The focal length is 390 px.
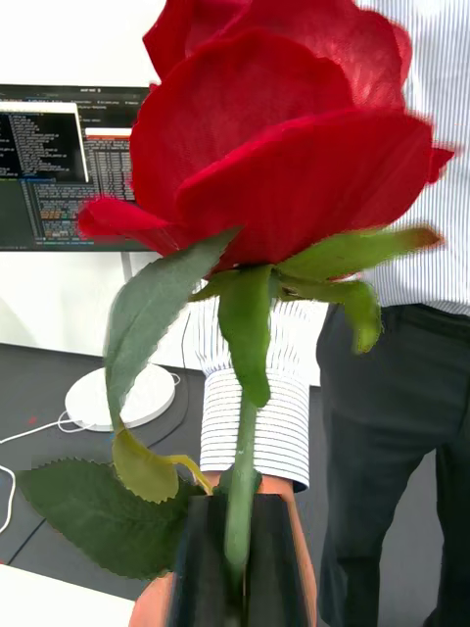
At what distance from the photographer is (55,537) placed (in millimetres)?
1272

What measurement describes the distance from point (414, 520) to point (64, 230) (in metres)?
1.732

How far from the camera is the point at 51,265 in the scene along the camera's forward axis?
2184 millimetres

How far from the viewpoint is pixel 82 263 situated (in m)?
2.118

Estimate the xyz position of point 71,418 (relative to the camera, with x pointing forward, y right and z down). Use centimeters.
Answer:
(180.7, -74.6, 49.0)

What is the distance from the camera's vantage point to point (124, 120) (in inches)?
54.22

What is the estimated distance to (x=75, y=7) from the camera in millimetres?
1405

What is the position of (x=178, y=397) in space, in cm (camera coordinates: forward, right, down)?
(199.6, -26.6, 42.7)

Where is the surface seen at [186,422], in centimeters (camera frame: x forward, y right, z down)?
(181.7, -20.6, 50.9)

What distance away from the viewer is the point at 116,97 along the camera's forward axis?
1.343 metres

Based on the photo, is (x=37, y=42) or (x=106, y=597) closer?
(x=106, y=597)

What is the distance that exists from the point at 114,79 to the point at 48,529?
1667 millimetres

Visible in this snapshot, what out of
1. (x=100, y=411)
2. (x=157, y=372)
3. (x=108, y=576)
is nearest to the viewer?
(x=108, y=576)

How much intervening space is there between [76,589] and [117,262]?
1.792 metres

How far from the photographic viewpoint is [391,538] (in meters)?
1.254

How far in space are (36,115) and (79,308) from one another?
113.3 centimetres

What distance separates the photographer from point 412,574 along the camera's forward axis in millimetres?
1146

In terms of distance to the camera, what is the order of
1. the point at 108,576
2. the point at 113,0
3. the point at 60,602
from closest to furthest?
the point at 60,602 < the point at 108,576 < the point at 113,0

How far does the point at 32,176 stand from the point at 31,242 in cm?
28.7

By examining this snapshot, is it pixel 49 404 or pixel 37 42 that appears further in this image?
pixel 49 404

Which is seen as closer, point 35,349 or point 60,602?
point 60,602

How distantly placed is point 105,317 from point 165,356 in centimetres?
42.0

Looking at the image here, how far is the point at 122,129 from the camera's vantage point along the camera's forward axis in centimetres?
139.2
